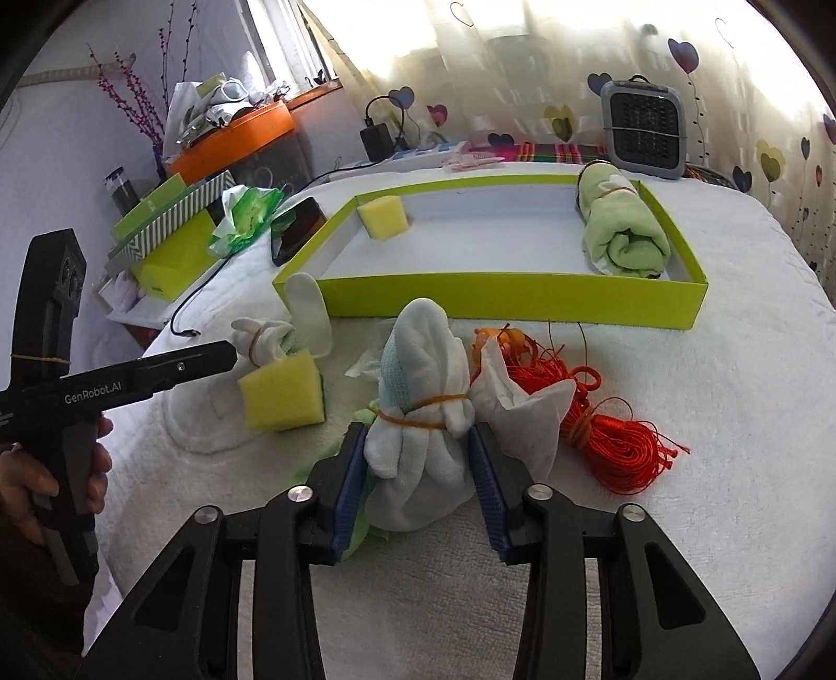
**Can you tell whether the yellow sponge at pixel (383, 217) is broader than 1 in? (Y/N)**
Y

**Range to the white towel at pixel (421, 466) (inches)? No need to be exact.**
That's 4 in.

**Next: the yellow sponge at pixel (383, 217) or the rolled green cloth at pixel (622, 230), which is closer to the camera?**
The rolled green cloth sits closer.

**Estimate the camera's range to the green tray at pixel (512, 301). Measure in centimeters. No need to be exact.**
Somewhere near 16 cm.

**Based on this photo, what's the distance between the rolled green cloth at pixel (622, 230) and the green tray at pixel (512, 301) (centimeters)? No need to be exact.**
Around 8 cm.

